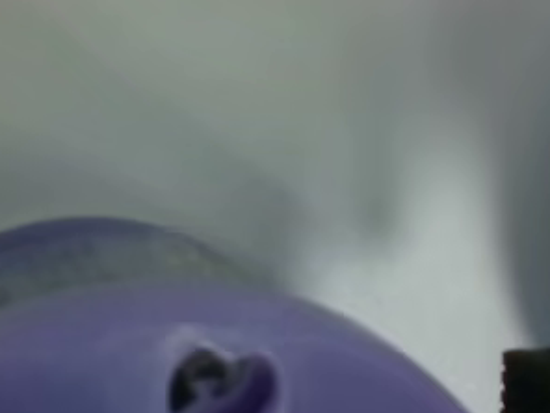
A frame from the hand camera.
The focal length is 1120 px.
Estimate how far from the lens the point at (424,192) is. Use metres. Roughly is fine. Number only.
0.15
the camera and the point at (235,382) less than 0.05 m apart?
nope
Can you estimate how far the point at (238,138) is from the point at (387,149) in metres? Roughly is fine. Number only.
0.02
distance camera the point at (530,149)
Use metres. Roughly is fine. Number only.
0.15
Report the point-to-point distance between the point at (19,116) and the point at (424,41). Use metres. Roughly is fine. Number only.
0.05
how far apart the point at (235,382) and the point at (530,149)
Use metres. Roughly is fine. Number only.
0.07
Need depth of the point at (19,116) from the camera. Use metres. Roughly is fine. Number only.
0.13
